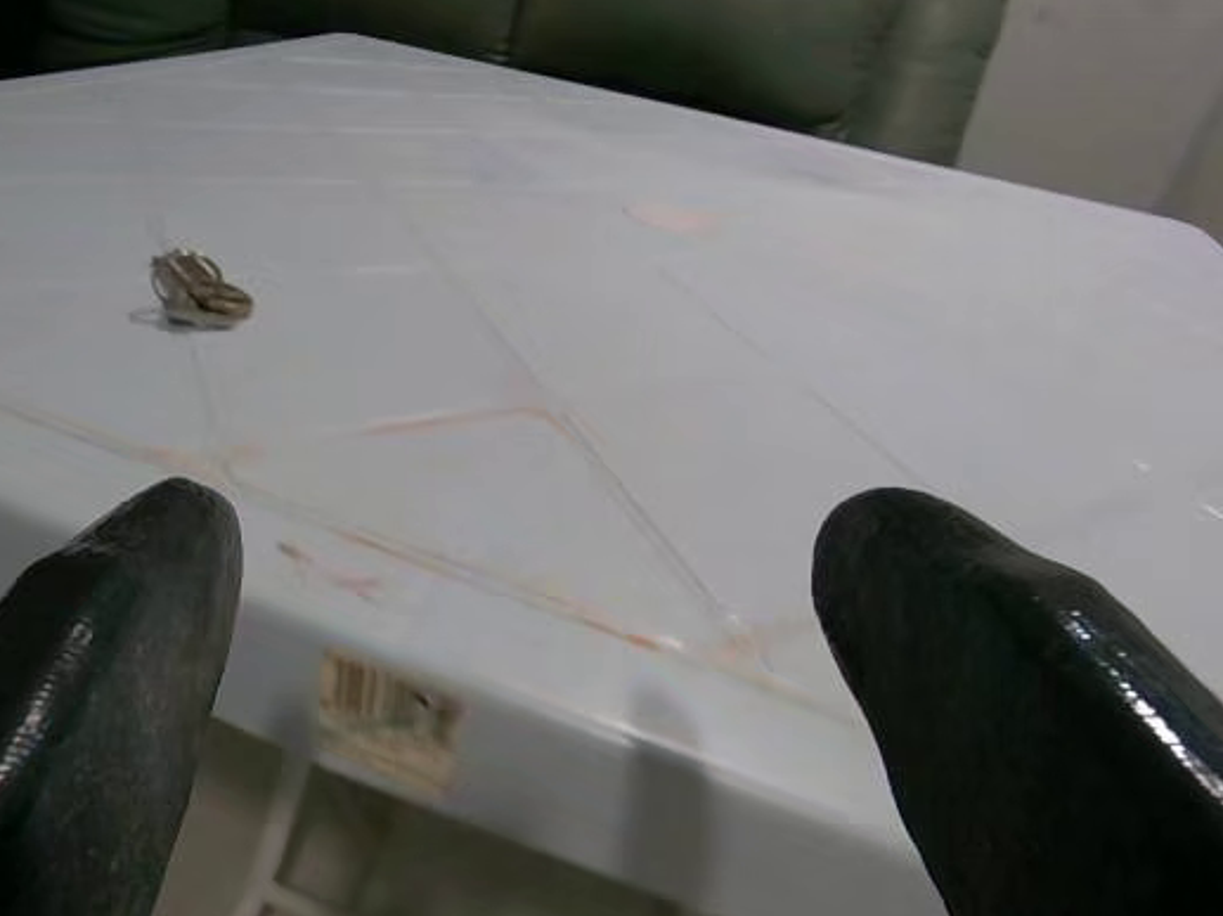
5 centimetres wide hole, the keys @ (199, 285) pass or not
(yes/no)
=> yes
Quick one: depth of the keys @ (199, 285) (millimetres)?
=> around 318 millimetres
